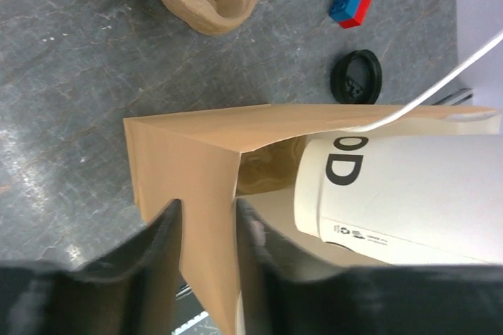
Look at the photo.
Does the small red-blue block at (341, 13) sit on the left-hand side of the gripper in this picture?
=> No
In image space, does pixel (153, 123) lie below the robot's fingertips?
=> No
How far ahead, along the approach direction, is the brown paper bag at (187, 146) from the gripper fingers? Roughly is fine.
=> Around 4 centimeters
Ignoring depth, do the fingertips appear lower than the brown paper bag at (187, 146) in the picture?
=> Yes
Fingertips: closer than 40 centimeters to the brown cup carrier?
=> Yes
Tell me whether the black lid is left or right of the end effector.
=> Right
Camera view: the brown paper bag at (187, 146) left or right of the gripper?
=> Left
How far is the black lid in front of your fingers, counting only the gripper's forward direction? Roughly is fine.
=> Around 34 centimeters
